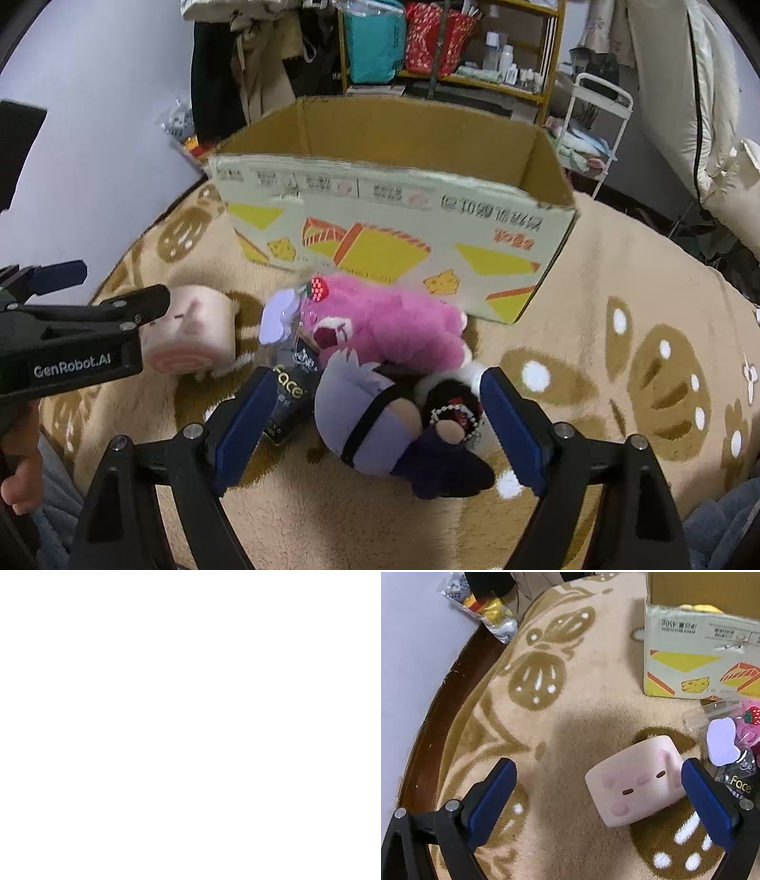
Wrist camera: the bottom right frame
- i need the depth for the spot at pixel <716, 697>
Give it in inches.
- 7.0 inches.
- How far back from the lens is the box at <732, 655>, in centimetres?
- 12.3 centimetres.
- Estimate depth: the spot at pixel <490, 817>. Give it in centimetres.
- 8.2 centimetres.
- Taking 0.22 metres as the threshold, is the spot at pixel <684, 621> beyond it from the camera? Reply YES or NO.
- NO.
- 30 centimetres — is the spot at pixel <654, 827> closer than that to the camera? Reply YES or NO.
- YES.
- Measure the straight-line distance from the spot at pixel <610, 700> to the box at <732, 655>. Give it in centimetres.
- 13.3 centimetres.
